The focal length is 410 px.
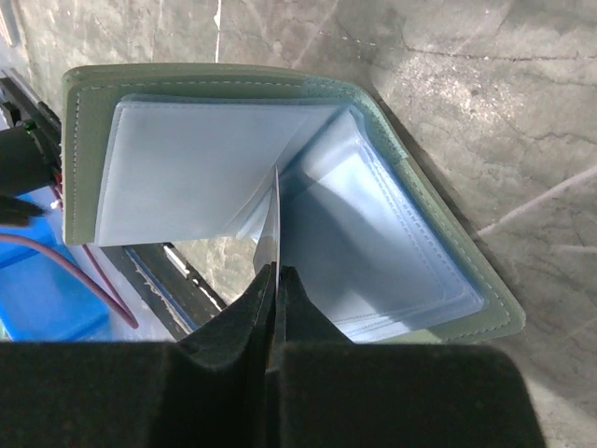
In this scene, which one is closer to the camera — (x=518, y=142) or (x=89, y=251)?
(x=518, y=142)

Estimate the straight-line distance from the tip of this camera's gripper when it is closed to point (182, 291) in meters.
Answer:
0.19

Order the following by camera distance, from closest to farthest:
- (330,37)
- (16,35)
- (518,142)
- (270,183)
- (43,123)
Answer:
1. (518,142)
2. (330,37)
3. (270,183)
4. (16,35)
5. (43,123)

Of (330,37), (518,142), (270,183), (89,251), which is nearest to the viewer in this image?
(518,142)

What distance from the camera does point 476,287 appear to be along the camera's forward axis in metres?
0.12

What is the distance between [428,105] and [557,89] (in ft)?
0.10

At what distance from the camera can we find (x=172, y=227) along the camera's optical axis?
0.529ft

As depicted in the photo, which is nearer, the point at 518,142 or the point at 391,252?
the point at 518,142

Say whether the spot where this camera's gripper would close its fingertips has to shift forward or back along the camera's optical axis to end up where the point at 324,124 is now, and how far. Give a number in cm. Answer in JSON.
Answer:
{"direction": "back", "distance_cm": 2.2}

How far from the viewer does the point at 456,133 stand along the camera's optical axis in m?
0.11

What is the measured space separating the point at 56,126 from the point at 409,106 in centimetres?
37.2

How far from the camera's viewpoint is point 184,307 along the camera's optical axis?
1.071ft

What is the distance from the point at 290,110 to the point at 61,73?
0.897 feet

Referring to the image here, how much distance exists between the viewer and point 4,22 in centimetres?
32.8

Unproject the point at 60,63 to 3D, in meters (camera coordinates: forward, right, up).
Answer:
(0.301, -0.180, 0.121)

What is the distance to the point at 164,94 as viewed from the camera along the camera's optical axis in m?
0.10

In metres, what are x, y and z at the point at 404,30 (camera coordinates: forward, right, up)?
(0.105, 0.028, 0.051)

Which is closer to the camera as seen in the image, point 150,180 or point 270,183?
point 150,180

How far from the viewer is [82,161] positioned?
0.11 metres

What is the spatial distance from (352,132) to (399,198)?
0.081 ft

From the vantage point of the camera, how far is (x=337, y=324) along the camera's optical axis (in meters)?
0.15

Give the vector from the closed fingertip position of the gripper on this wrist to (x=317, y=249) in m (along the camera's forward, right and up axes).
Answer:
(-0.001, 0.014, 0.009)

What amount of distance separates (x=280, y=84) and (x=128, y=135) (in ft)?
0.14

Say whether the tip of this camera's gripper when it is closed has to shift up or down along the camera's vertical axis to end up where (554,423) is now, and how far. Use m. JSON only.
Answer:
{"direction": "down", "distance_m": 0.043}

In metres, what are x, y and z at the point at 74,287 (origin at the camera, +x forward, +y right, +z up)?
(0.569, -0.319, -0.089)

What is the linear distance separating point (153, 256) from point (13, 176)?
0.16 metres

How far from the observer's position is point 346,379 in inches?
1.23
